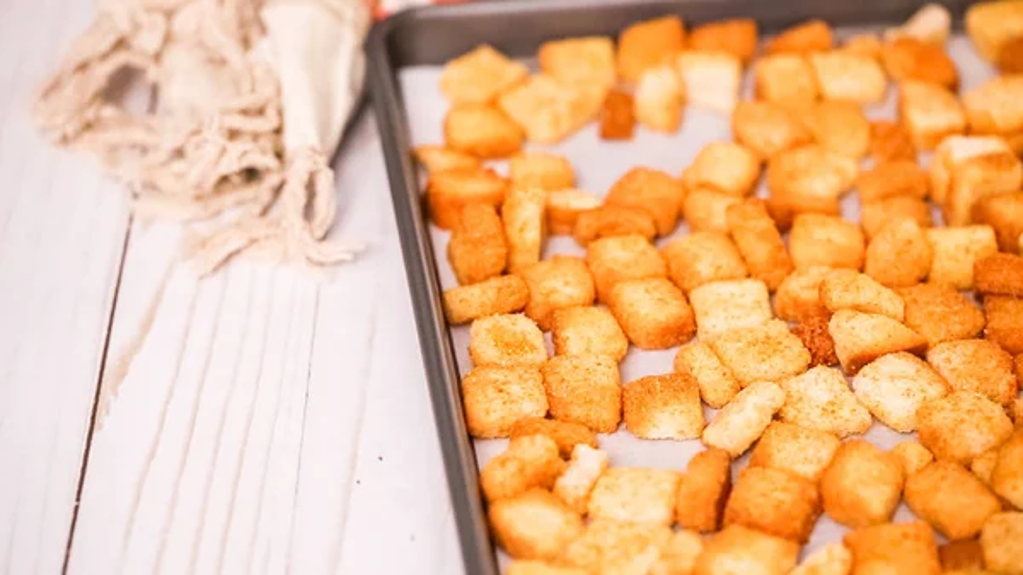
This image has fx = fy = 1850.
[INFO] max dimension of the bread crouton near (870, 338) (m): 0.02
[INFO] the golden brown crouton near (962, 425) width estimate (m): 0.02
